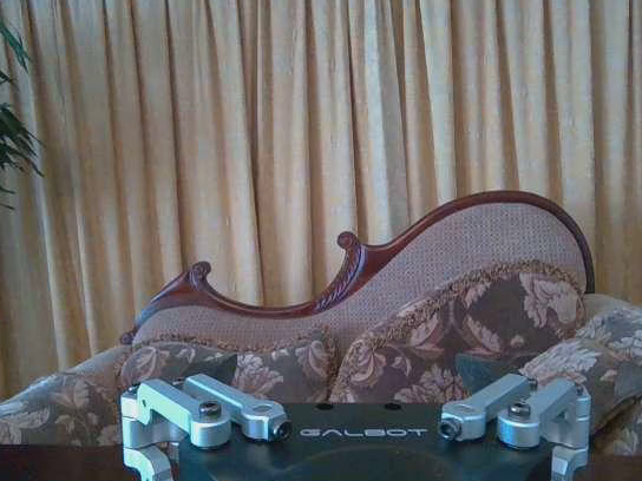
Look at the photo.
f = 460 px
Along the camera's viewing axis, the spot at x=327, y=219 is 2.21 meters out.
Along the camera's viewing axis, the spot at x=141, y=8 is 2.26 meters out.
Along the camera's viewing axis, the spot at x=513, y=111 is 2.07 meters out.
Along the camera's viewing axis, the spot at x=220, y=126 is 2.25 meters out.
